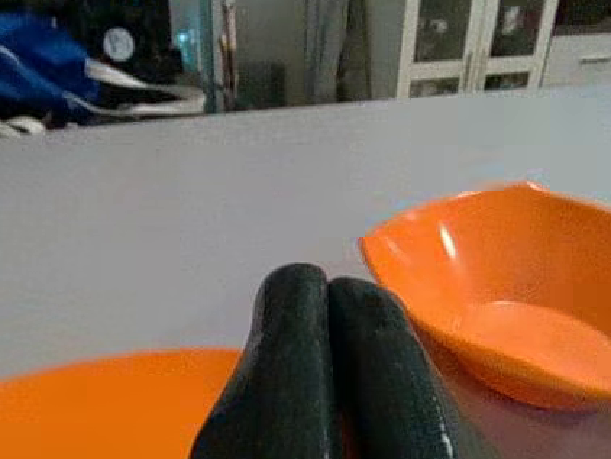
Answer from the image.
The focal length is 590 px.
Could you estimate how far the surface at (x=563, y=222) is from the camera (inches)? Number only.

14.3

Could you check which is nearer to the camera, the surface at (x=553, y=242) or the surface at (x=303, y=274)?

surface at (x=303, y=274)

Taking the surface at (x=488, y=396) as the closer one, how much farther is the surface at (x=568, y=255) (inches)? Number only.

2.7

